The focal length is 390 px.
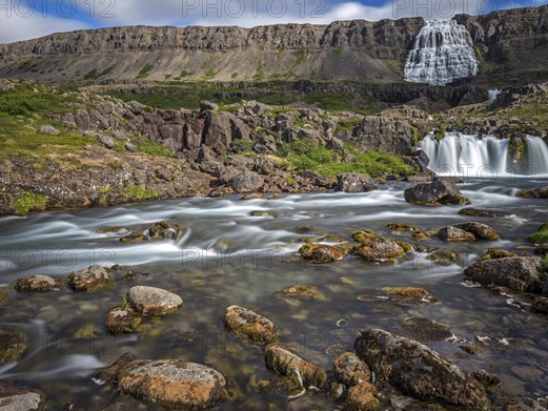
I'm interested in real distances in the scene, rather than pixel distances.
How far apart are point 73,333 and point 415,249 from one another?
10346mm

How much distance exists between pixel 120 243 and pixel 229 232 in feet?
14.3

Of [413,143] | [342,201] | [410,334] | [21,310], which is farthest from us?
[413,143]

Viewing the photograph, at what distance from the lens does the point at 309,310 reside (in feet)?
28.9

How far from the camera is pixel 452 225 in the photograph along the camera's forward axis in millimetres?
15566

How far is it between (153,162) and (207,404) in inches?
953

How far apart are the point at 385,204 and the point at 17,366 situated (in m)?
20.6

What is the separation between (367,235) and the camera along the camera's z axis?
48.2 feet

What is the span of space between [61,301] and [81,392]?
13.2ft

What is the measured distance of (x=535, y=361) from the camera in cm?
636

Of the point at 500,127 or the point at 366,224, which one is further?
the point at 500,127

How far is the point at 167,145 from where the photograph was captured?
3454 cm

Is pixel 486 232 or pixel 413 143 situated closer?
pixel 486 232

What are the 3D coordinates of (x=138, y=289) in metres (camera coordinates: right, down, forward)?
(-3.10, 1.92, 8.98)

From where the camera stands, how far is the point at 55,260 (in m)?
13.6

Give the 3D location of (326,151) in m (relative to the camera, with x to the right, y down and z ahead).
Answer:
(5.18, -5.27, 37.97)

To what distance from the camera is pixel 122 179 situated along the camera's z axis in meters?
24.2

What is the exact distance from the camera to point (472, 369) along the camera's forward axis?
6.19 meters

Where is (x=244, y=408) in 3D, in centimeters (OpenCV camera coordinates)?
(-42, 292, 562)

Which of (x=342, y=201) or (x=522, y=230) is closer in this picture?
(x=522, y=230)

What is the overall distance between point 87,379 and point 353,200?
21.2 metres

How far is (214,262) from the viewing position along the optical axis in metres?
13.0

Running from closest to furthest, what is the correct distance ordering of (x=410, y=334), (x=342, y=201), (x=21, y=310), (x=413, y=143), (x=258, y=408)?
(x=258, y=408) → (x=410, y=334) → (x=21, y=310) → (x=342, y=201) → (x=413, y=143)
